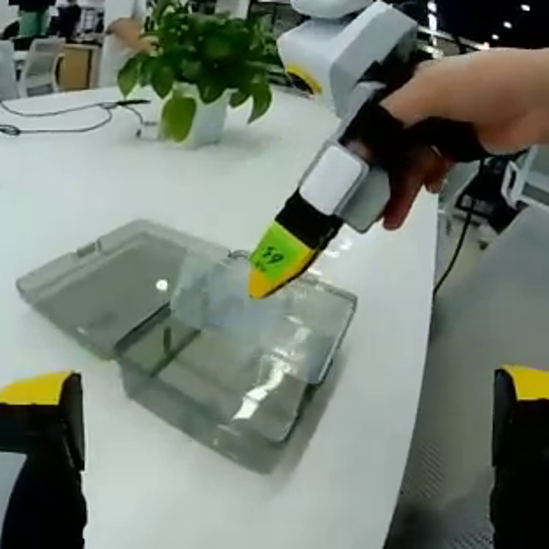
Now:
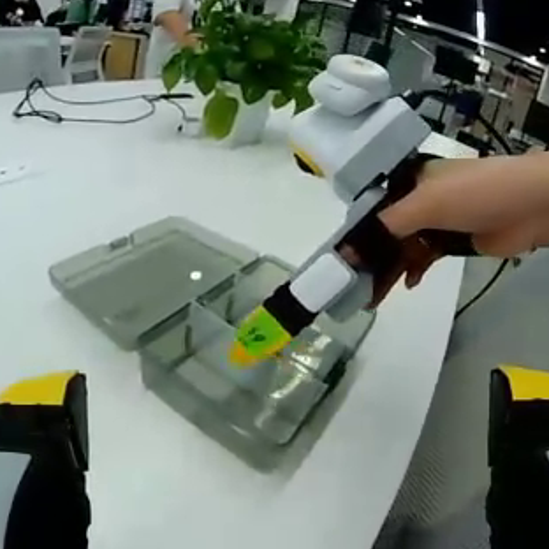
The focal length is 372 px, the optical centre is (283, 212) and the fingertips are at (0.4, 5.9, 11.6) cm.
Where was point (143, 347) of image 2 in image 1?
[121, 355]
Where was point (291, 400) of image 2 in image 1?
[280, 396]
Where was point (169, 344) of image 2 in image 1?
[148, 348]
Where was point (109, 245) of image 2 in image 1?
[77, 253]
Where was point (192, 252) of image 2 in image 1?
[161, 255]
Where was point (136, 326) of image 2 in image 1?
[112, 333]
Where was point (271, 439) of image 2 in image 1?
[266, 437]
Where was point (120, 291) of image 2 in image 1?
[92, 299]
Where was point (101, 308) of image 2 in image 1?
[73, 318]
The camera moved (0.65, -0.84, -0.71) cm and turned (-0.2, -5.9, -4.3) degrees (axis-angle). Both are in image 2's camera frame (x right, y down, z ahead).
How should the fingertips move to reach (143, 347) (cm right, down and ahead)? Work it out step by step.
Same point in image 1: (121, 355)
Lens distortion: too large to triangulate
Depth ~ 21.5 cm
Right of the camera ~ -9.0 cm
Down from the camera ~ 8.7 cm
From the fingertips = (right, down, depth) - fingertips = (-9.0, 8.7, 21.5) - (0.4, 5.9, 11.6) = (-9.4, 2.8, 9.9) cm
Between the fingers? no
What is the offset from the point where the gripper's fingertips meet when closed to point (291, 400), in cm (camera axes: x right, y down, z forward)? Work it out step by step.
Same point in image 1: (280, 396)
Lens distortion: too large to triangulate
Depth ~ 25.1 cm
Right of the camera ~ 0.6 cm
Down from the camera ~ 14.0 cm
From the fingertips = (right, down, depth) - fingertips = (0.6, 14.0, 25.1) - (0.4, 5.9, 11.6) = (0.2, 8.1, 13.5) cm
Between the fingers? no
